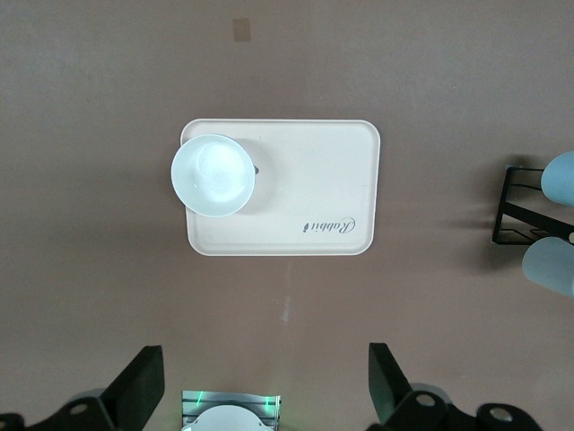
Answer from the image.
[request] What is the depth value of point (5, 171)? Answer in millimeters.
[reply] 543 millimeters
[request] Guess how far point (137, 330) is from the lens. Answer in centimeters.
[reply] 63 centimeters
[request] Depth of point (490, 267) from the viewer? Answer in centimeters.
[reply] 61 centimeters
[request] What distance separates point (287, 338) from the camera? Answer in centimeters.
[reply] 64 centimeters
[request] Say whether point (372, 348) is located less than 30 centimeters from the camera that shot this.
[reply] Yes
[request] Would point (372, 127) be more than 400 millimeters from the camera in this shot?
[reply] Yes
